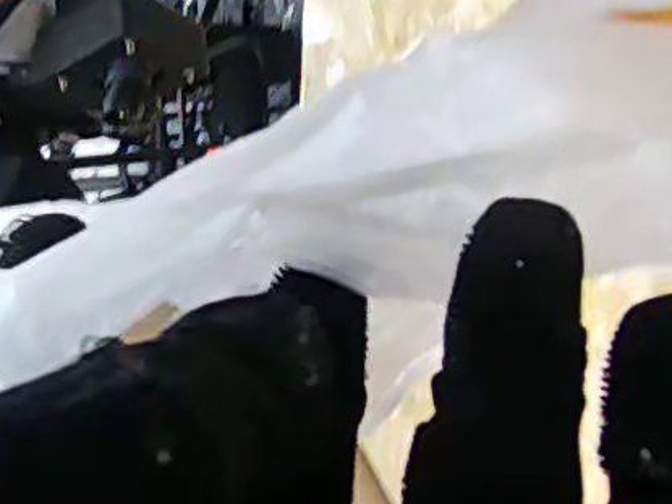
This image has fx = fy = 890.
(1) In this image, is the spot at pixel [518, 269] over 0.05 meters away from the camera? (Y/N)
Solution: Y.
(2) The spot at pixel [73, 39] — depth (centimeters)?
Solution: 25.2 centimeters.
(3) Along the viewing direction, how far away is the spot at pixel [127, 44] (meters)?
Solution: 0.246 meters.
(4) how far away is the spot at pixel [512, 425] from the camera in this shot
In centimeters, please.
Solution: 12.0 centimeters.
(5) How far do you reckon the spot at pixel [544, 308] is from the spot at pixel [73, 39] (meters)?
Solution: 0.181 meters.
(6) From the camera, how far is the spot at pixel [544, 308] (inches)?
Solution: 4.8 inches.
